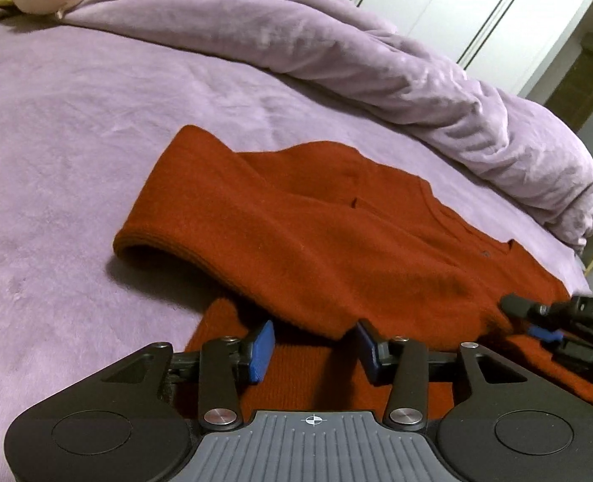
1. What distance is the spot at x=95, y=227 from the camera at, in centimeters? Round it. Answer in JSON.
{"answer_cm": 16}
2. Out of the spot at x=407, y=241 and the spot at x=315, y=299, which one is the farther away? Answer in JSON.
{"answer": "spot at x=407, y=241"}
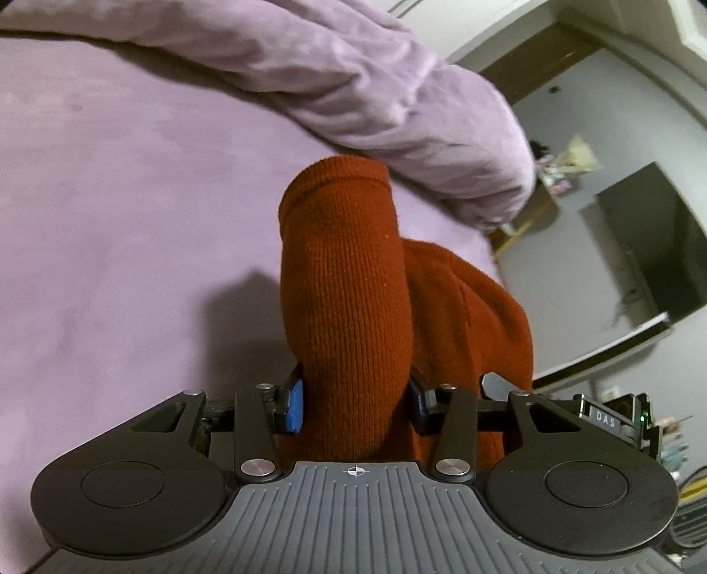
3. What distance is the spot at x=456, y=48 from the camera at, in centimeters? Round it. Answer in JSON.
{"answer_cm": 153}
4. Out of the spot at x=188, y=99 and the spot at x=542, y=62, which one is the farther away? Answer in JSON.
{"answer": "spot at x=542, y=62"}
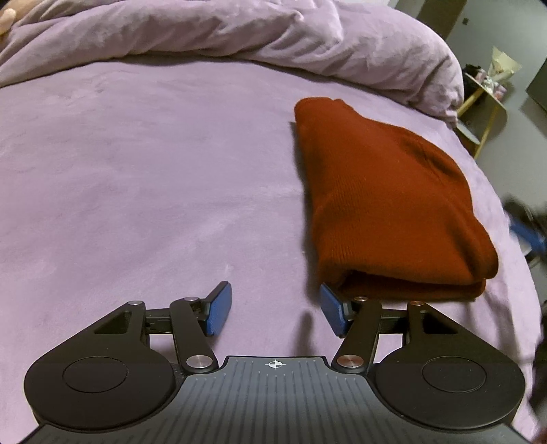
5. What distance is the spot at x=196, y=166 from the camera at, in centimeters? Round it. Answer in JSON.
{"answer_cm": 24}
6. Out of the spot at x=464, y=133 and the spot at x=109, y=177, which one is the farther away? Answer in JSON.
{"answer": "spot at x=464, y=133"}
